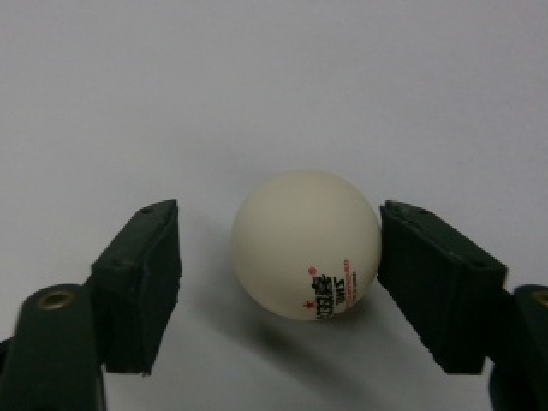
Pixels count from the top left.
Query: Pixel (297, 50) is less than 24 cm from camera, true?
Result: Yes.
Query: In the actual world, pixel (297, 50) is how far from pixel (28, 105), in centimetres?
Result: 11.6 cm.
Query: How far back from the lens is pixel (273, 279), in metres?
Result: 0.088 m.
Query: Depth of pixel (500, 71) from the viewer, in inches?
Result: 6.5 in.
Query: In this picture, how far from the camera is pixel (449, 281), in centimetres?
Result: 7.0 cm.
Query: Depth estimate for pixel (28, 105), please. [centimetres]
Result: 14.5 cm.
